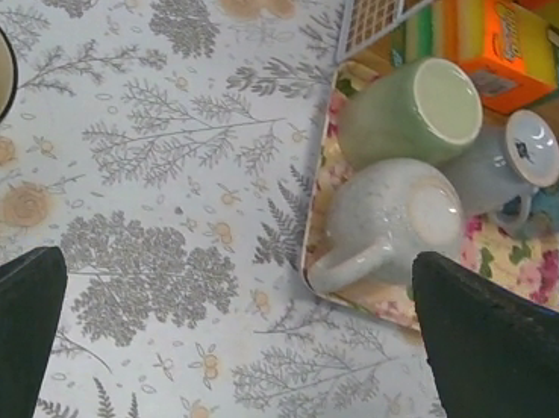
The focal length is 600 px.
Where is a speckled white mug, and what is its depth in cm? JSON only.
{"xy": [397, 211], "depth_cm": 41.5}
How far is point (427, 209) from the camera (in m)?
0.422
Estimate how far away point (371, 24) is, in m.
0.507
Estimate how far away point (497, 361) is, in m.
0.100
